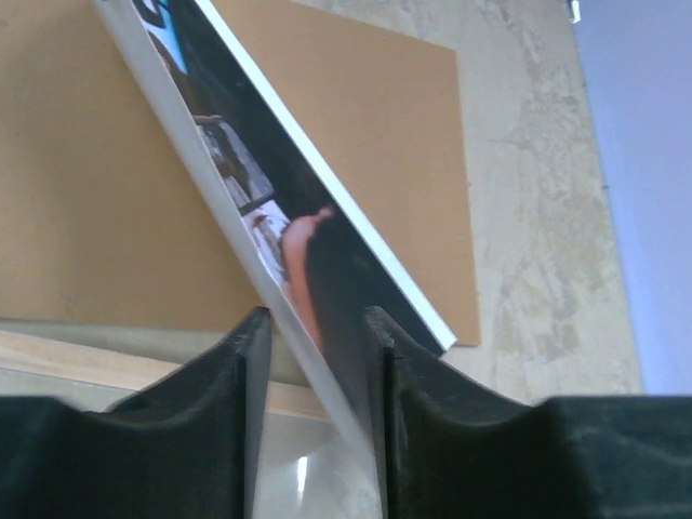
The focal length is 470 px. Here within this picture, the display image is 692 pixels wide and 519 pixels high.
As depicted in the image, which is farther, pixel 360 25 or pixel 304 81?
pixel 360 25

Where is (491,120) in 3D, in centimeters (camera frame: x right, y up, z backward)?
(14.9, 14.3, -49.4)

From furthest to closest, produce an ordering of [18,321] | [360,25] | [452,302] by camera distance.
[360,25] > [452,302] > [18,321]

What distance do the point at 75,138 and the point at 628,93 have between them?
1.887ft

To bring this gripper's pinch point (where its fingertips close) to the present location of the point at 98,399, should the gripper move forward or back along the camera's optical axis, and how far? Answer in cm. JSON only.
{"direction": "forward", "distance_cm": 13.6}

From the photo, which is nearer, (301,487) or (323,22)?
(301,487)

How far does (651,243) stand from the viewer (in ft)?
1.680

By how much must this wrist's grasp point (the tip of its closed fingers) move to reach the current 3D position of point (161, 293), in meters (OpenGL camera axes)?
(-0.117, -0.006, -0.166)

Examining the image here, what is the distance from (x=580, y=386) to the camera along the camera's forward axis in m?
0.445

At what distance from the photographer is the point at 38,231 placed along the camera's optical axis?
294 millimetres

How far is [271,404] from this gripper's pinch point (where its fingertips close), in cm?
20.2

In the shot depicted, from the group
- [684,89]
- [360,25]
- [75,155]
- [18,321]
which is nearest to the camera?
[18,321]

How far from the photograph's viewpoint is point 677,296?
48.4cm

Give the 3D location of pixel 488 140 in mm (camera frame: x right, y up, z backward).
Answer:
(143, 121, -484)

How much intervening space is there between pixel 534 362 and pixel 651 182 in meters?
0.253

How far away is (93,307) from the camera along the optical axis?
0.296 metres

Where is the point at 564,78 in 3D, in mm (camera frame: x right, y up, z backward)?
(257, 213, -567)

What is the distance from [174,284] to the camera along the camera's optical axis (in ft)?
1.052

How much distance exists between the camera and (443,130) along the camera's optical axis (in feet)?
1.516

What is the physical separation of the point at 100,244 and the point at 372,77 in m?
0.284

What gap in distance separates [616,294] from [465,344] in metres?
0.208

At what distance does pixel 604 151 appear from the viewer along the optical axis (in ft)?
1.827

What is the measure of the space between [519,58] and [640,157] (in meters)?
0.173

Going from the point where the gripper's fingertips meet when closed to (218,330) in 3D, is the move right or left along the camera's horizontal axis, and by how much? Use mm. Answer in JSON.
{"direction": "left", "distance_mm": 80}

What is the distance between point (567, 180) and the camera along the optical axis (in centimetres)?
51.7

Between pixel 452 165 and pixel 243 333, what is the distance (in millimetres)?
378

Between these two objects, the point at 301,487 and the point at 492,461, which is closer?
the point at 492,461
